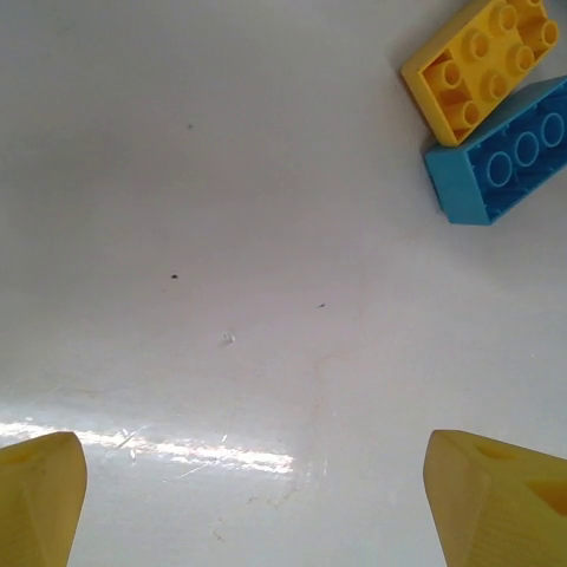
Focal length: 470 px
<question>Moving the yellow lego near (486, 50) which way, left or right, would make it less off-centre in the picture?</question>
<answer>left</answer>
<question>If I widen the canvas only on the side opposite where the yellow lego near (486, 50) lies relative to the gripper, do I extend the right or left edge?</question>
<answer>left</answer>
